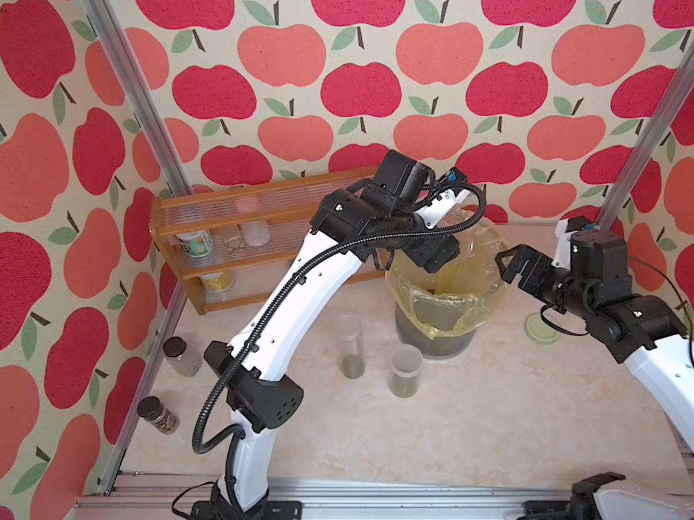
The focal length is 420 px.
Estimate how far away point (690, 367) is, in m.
0.465
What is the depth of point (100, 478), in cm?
84.4
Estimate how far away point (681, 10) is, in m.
0.836
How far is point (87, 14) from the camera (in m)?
0.799
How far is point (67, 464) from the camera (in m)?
0.714
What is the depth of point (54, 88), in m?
0.710
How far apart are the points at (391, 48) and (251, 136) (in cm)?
40.1
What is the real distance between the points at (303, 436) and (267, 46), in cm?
81.8
